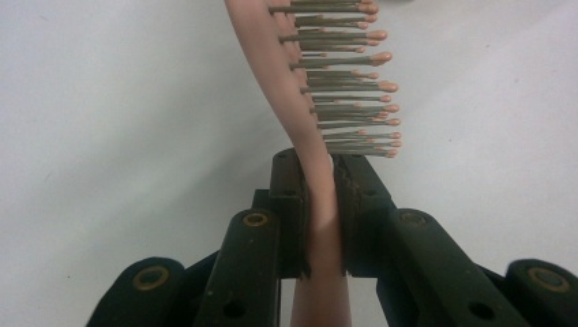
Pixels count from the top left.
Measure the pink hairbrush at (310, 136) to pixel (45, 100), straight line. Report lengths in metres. 0.162
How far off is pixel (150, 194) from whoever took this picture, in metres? 0.149
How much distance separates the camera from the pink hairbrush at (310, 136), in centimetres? 7.8
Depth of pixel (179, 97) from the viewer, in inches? 6.1
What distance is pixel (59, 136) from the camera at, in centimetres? 15.6
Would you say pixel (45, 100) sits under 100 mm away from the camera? No
